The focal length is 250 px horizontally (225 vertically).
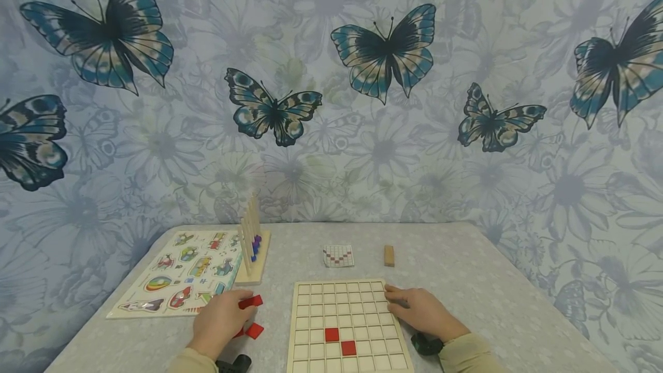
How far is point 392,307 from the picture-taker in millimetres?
523

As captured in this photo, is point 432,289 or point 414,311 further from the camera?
point 432,289

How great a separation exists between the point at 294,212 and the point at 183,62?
1.702ft

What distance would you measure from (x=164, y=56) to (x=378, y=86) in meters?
0.498

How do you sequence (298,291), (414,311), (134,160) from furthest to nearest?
(134,160) > (298,291) > (414,311)

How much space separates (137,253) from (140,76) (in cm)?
50.1

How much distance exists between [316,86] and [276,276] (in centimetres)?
53.4

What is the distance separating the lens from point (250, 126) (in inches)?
25.82

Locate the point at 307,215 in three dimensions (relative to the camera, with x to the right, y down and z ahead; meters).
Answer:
(-0.103, 0.110, 0.814)

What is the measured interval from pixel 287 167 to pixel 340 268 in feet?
1.107

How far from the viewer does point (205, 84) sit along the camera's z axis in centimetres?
58.5

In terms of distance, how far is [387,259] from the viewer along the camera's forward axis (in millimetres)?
680

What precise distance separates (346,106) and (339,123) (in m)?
0.051

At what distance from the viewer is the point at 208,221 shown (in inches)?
31.05

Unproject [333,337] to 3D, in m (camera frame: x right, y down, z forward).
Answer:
(-0.010, 0.326, 0.477)

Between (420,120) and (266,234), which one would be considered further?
(266,234)

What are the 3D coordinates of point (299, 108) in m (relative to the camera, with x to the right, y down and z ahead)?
(-0.102, -0.218, 0.637)

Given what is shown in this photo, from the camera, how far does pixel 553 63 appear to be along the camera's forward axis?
0.589 m

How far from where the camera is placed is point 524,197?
27.13 inches

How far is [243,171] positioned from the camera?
0.724m

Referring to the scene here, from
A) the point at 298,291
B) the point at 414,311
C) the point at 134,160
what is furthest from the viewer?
the point at 134,160

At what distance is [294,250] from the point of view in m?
0.693

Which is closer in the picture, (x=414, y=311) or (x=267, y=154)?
(x=414, y=311)
